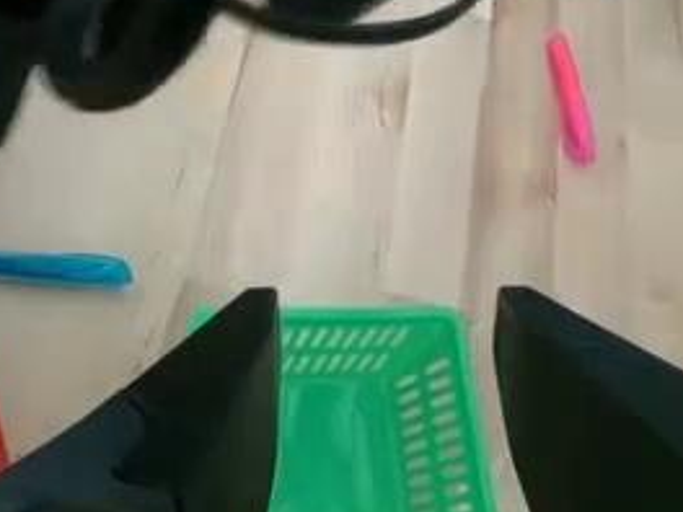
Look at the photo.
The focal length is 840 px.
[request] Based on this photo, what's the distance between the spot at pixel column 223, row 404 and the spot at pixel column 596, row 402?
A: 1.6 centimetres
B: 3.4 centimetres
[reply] B
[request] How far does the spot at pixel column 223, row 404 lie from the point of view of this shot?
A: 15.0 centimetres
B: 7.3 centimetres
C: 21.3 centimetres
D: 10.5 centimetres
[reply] B
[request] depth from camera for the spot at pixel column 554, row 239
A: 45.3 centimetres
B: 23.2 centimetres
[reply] A
